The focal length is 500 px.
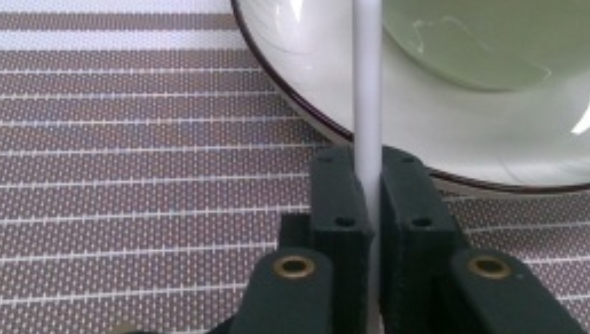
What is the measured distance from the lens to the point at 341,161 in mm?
102

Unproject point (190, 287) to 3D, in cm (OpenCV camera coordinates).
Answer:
(-3.0, 3.5, 14.7)

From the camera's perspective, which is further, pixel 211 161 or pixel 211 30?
pixel 211 30

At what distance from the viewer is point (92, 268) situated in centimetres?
14.8

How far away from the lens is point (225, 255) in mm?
154

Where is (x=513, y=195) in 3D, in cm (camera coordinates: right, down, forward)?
(6.3, 0.8, 14.0)

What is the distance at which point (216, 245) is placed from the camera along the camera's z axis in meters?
0.155

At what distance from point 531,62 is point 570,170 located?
0.039 m

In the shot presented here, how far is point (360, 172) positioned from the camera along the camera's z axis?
0.311ft

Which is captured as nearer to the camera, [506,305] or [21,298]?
[506,305]

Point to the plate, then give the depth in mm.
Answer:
(307, 12), 208 mm

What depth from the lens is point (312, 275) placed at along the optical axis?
0.230 feet

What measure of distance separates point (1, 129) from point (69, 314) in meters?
0.074

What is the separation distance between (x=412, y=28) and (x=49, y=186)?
13.1 cm

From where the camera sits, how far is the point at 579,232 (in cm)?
16.8

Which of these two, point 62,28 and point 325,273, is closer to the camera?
point 325,273

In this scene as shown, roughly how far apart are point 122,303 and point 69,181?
47 millimetres

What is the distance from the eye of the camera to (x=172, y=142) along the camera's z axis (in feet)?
0.576

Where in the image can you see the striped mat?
(56, 115)
